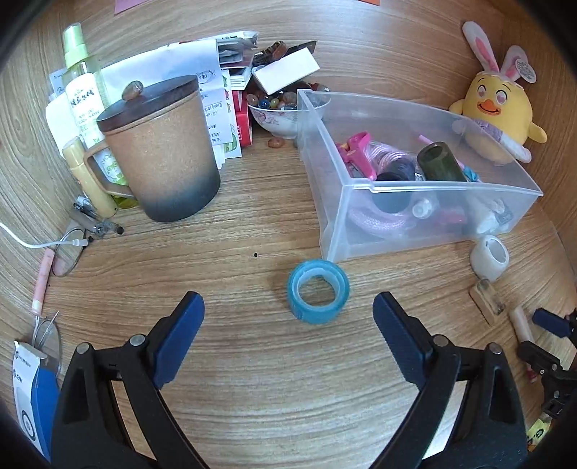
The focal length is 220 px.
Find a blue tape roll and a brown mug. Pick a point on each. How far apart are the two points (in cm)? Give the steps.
Blue tape roll: at (313, 315), depth ~ 12.2 cm
Brown mug: at (155, 131), depth ~ 11.9 cm
Difference in the image plane ~ 15.7 cm
Depth difference = 12.2 - 11.9 = 0.3 cm
Straight-line distance = sqrt(difference in the image plane**2 + depth difference**2) = sqrt(15.7**2 + 0.3**2) = 15.7 cm
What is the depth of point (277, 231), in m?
0.181
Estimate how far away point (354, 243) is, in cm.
14.1
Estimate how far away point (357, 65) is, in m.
0.260
